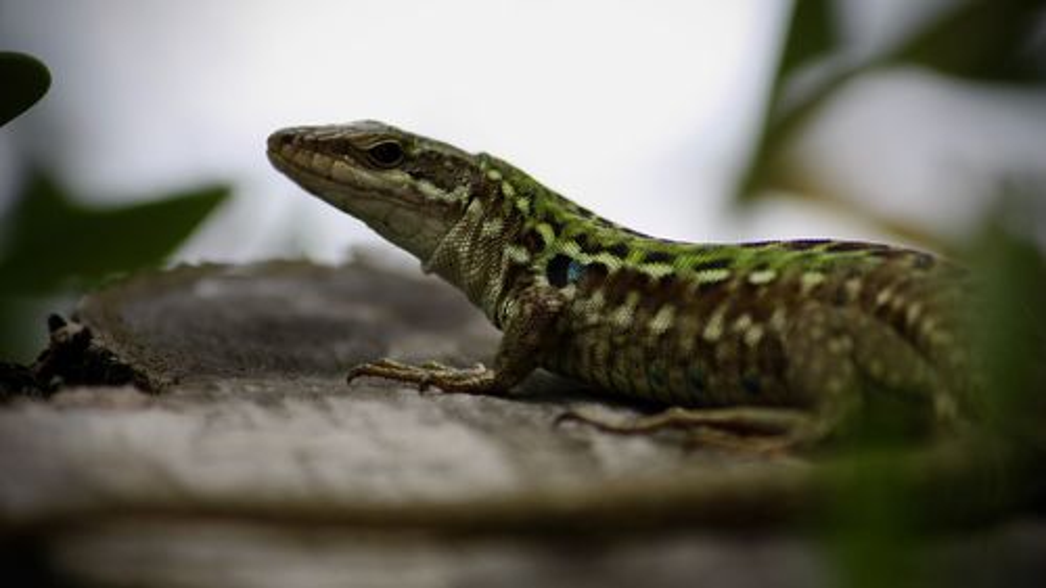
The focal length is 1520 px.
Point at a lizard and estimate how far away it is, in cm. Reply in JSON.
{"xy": [651, 298], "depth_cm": 13.1}
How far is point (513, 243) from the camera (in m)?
0.15
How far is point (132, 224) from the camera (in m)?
0.09
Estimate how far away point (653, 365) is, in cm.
12.8
